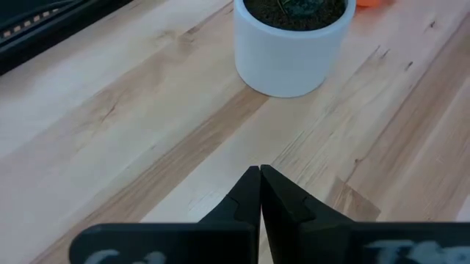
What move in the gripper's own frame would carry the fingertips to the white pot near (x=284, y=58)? Right: 1.0 inches, up: 1.9 inches, forward: 3.9 inches.
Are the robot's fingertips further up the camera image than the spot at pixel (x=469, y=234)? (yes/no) Yes.
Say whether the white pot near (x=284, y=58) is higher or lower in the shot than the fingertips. Higher.
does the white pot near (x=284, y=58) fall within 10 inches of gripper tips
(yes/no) Yes.
